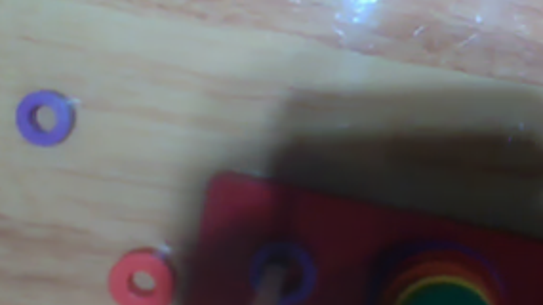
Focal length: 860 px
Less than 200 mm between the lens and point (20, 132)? no
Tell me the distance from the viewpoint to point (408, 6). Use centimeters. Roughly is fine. 31 cm
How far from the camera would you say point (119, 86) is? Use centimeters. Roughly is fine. 32 cm
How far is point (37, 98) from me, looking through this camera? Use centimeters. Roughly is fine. 32 cm
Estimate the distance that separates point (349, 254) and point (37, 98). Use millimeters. 125 mm
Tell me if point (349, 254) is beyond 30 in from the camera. no
